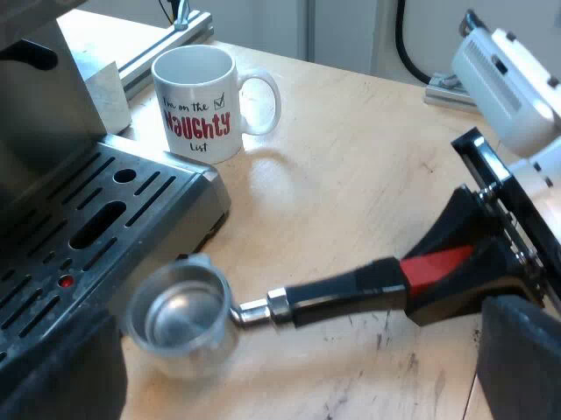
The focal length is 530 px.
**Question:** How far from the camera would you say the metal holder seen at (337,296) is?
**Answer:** 309 millimeters

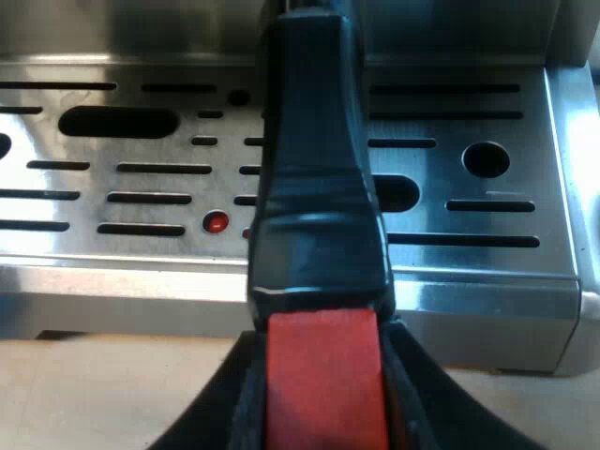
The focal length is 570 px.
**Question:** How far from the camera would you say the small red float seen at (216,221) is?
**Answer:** 239 millimeters

